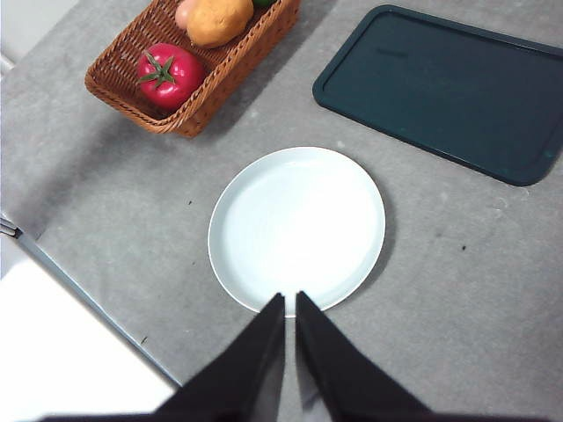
Prompt: What is the true 3D distance from the spot at pixel x=79, y=122 to the spot at pixel x=79, y=327? Tell me briefly.
Response: It's about 0.306 m.

Prompt: I'd like the distance from the camera to the spot at pixel x=69, y=407. Tell me briefly.
Response: Close to 0.405 m.

Prompt: Would the spot at pixel x=328, y=396 be more than 0.1 m from the camera in this shot? (yes/no)
Response: no

Prompt: Distance from camera to the spot at pixel x=79, y=122 minus distance to the spot at pixel x=215, y=337: what is it? Tell me briefly.
Response: Estimated 0.191 m.

Prompt: The spot at pixel x=69, y=407 and the spot at pixel x=328, y=396: distance? Tell me briefly.
Response: roughly 0.439 m

Prompt: Estimate how far the spot at pixel x=215, y=337 lies from the spot at pixel x=432, y=102 in the physical scene. Tell me briefly.
Response: Straight line: 0.337 m.

